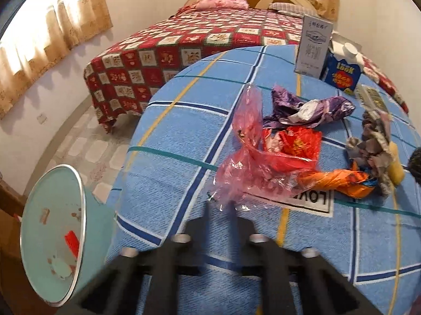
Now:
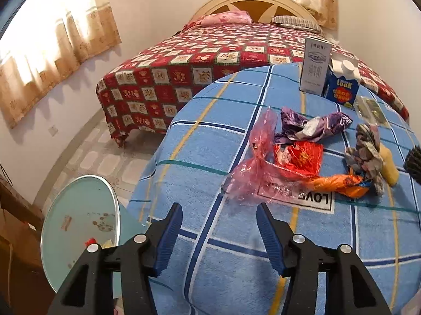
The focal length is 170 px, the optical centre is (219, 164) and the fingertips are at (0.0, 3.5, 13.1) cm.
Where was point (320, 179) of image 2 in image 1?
[318, 174]
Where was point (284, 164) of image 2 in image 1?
[273, 153]
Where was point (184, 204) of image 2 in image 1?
[148, 200]
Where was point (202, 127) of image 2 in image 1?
[178, 108]
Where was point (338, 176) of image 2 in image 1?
[339, 172]
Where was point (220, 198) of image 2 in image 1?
[190, 195]
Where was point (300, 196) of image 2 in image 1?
[292, 195]
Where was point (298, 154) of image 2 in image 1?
[291, 142]
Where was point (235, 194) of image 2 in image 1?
[210, 190]
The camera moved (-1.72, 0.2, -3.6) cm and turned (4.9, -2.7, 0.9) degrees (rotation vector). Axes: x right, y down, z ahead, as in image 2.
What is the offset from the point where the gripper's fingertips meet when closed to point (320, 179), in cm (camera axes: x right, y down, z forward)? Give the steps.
In image 1: (318, 174)
Lens distortion: too large to triangulate
Depth by eye ≈ 15.8 cm
Right of the camera ≈ 10.8 cm
Down from the camera ≈ 1.5 cm
Offset = (right, down, depth) − fingertips = (10.8, 1.5, 15.8) − (0.0, 3.5, 13.1) = (10.8, -2.0, 2.7) cm
Would the fingertips close on that exact spot? no
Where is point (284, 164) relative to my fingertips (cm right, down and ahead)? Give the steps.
In image 1: (273, 153)
Lens distortion: small
Corrected for the turn = (273, 153) rotated by (-4.9, 2.7, -0.9) degrees = (282, 167)
Shift in y = 167 − 164 = 3 px, too small to triangulate
Depth by eye ≈ 18.0 cm
Right of the camera ≈ 7.2 cm
Down from the camera ≈ 0.0 cm
Offset = (right, down, depth) − fingertips = (7.2, 0.0, 18.0) − (0.0, 3.5, 13.1) = (7.2, -3.5, 4.9) cm
Would the fingertips close on that exact spot? no
